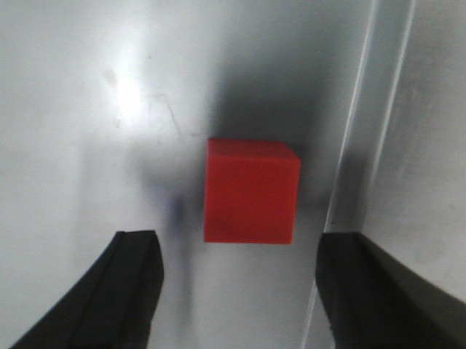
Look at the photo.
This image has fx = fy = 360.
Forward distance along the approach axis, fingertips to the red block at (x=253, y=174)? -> 1.9 cm.
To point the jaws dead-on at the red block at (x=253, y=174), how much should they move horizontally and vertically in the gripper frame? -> Right: 0.8 cm; up: 2.0 cm.
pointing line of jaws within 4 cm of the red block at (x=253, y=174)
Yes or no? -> Yes.
